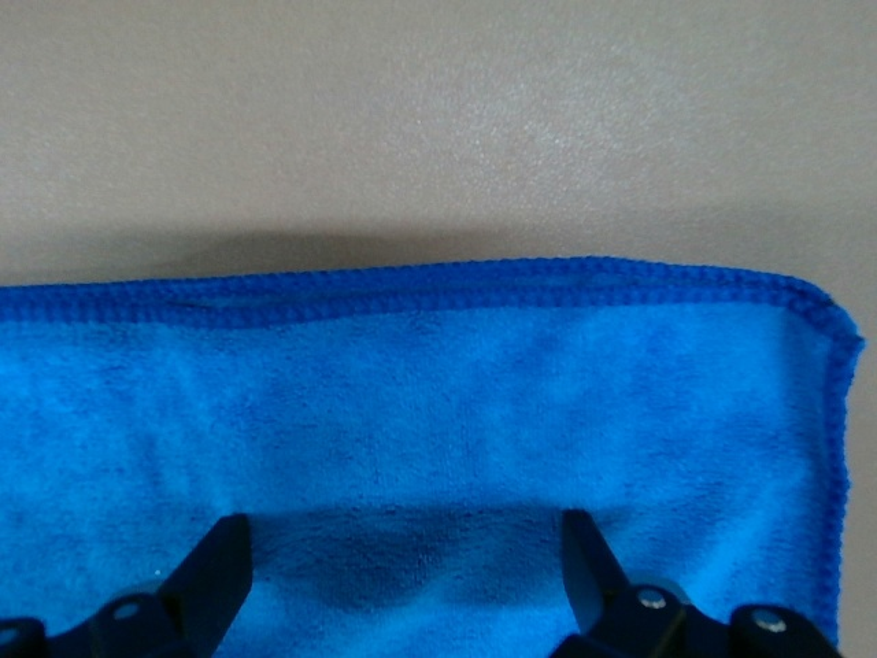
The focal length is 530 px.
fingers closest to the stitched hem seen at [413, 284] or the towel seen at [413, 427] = The towel
